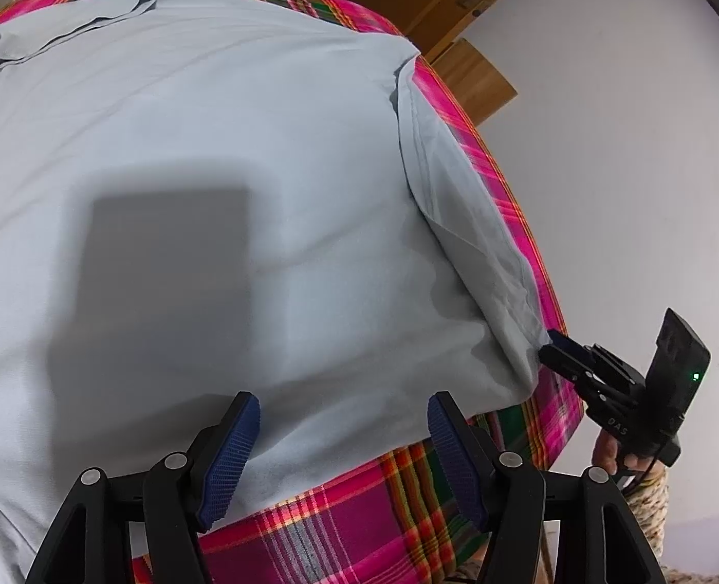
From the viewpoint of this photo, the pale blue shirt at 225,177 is 14.8 cm away.
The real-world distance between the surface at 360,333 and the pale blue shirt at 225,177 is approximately 10.8 cm.
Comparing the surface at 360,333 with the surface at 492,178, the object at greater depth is the surface at 492,178.
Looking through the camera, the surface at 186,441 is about 9.8 cm away.
